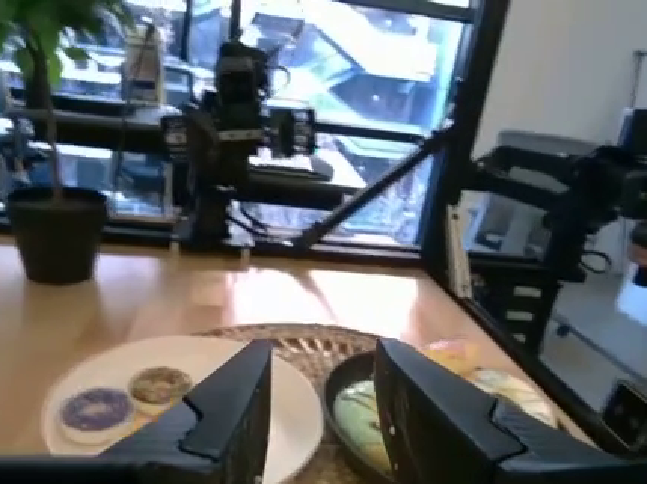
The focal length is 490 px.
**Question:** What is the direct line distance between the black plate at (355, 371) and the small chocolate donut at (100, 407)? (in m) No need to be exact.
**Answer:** approx. 0.20 m

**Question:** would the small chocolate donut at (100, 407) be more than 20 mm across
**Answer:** yes

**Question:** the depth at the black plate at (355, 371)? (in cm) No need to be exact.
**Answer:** approx. 40 cm

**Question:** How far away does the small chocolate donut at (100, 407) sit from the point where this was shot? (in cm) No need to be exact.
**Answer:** approx. 32 cm

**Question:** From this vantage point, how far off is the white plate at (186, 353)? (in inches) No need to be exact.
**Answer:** approx. 16 in

